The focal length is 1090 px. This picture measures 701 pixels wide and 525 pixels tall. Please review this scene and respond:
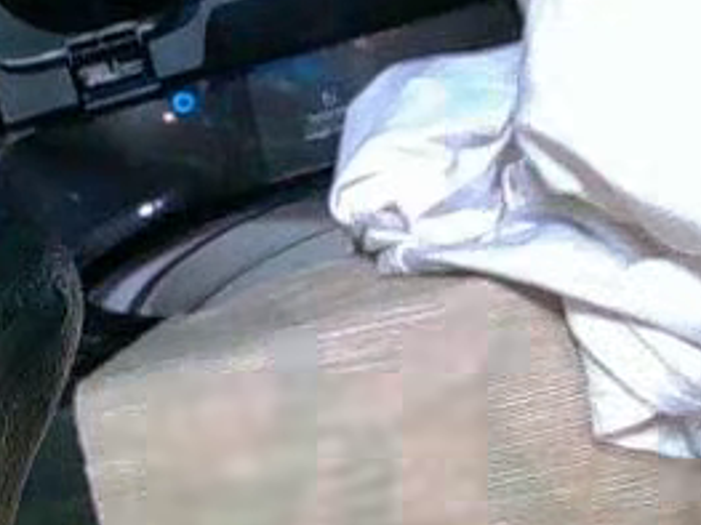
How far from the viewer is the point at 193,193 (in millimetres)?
711

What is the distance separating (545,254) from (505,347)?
0.099ft

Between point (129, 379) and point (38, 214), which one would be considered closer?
point (129, 379)

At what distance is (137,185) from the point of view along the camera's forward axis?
68.6 cm

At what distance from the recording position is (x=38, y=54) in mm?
670

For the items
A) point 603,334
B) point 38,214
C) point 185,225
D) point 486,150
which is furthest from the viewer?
point 185,225

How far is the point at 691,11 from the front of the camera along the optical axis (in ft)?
0.87

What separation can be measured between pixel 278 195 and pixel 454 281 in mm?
448

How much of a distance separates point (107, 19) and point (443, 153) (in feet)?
1.25

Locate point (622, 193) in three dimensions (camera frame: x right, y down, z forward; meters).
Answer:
(0.067, -0.017, 0.268)

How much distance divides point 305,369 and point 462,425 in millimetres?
47

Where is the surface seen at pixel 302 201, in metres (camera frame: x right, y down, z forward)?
(-0.035, -0.043, 0.764)

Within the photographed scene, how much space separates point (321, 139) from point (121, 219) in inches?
5.74

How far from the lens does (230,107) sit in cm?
71.0

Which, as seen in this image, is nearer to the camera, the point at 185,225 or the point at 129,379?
the point at 129,379

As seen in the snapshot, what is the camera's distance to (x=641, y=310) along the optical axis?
285 millimetres

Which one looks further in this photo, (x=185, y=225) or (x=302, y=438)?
(x=185, y=225)

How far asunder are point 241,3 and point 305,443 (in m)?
0.43

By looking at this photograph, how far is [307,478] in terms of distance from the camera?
0.32 meters

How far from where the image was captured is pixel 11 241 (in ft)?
0.30

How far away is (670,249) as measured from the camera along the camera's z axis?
0.899ft

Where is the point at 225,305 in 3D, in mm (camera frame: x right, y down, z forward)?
(-42, 14, 360)

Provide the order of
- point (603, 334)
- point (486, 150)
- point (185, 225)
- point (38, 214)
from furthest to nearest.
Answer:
point (185, 225)
point (38, 214)
point (486, 150)
point (603, 334)
